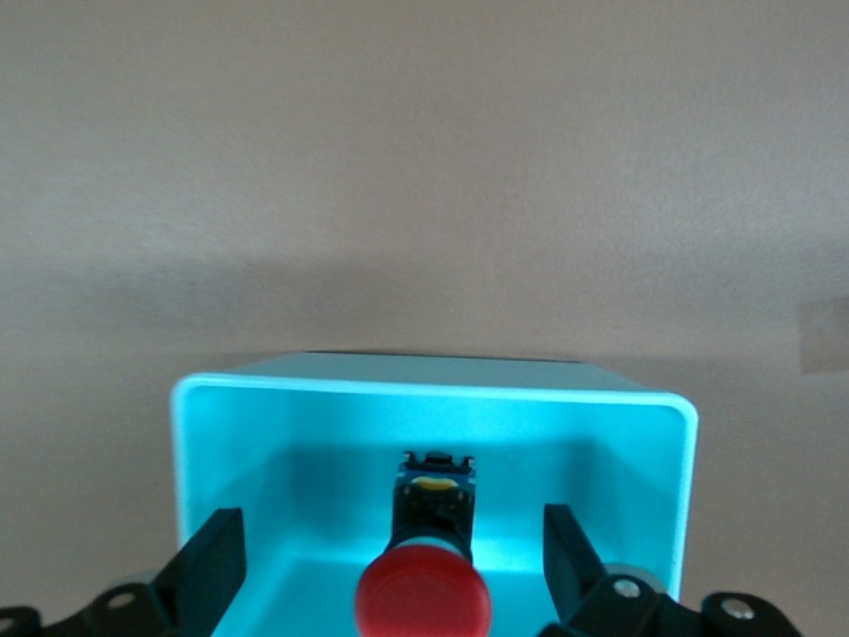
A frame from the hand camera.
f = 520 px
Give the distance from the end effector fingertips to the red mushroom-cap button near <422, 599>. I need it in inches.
roughly 1.3 in
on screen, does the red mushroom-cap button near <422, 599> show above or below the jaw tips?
below
